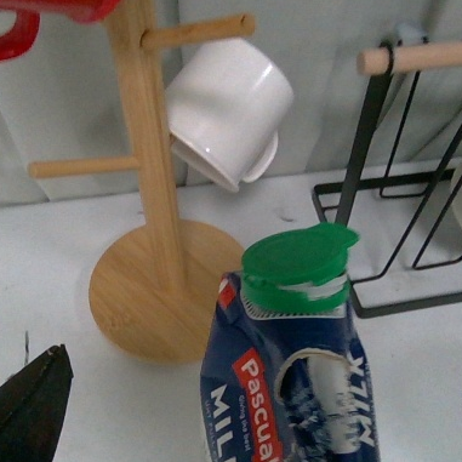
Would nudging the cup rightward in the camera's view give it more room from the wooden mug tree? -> yes
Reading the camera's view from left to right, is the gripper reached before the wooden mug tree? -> no
